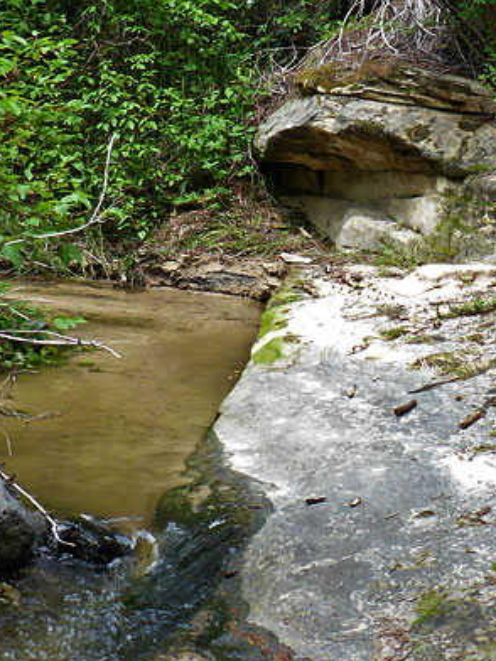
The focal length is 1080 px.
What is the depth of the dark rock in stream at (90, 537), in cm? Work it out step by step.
Opposite edges: (54, 529), (132, 551)
True span ≈ 27.8 cm
Span in the image = √((132 - 54)² + (551 - 529)²) = 81 px
Distance from the camera = focal length × true span / span in the image = 1080 × 27.8 / 81 = 370.7 cm
